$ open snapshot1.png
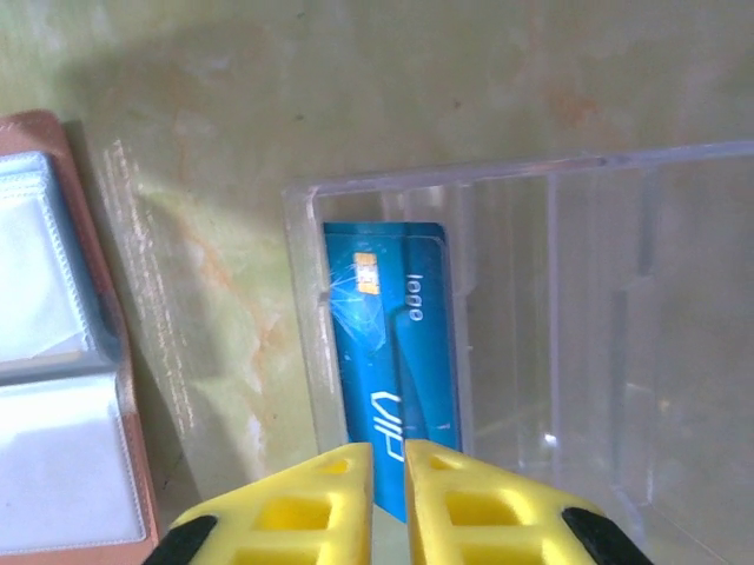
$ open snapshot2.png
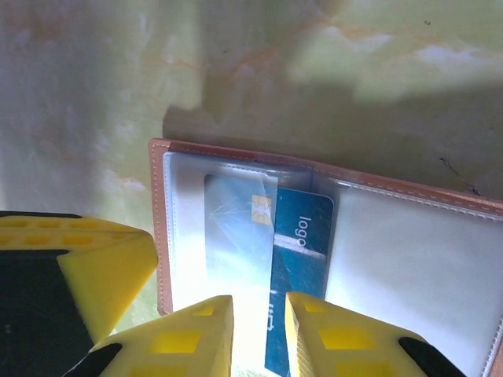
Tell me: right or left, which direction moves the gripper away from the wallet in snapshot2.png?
left
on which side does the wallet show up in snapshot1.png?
left
